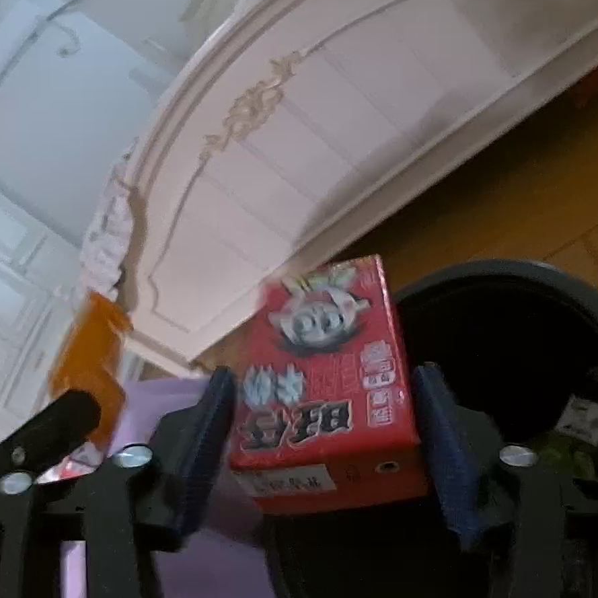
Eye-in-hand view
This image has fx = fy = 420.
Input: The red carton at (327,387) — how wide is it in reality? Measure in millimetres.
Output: Roughly 48 mm.
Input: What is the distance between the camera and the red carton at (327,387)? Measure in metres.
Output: Roughly 0.114 m.
